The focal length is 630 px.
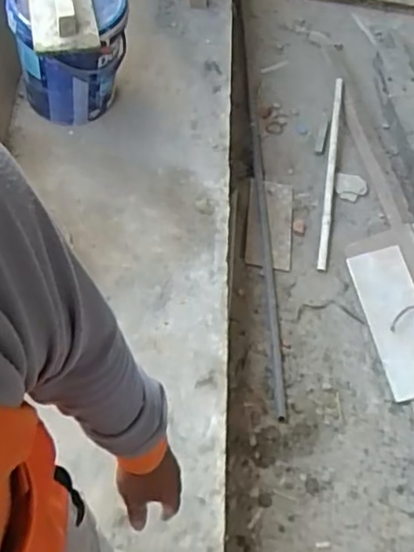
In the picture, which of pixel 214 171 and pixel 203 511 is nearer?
pixel 203 511

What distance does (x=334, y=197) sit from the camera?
230.9cm

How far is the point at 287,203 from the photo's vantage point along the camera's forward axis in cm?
221.1

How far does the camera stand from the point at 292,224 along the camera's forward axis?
2188 millimetres

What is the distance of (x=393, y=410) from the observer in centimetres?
191.1

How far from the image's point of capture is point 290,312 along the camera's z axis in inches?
79.54

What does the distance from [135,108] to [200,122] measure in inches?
8.29

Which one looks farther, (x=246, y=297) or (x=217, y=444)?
(x=246, y=297)

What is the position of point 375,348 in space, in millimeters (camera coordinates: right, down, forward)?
(505, 211, 1993)

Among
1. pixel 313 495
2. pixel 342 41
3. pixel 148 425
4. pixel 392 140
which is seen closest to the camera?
pixel 148 425

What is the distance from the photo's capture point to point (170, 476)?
700 millimetres

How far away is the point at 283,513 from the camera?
1.727 metres

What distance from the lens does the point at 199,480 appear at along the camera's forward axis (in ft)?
4.638

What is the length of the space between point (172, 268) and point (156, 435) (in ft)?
3.494

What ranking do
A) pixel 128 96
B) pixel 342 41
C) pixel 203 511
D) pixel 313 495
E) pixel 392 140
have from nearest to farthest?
pixel 203 511
pixel 313 495
pixel 128 96
pixel 392 140
pixel 342 41

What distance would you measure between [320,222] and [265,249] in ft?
0.814

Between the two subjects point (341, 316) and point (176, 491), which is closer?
point (176, 491)

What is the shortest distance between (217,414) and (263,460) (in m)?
0.341

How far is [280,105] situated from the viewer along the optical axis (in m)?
2.458

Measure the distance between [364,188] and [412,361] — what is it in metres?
0.678

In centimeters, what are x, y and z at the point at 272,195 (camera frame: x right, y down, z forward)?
(22.9, -28.5, 221.1)

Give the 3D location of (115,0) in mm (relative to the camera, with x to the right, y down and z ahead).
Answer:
(-244, -741, 1610)

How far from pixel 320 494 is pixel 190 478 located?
50.3cm
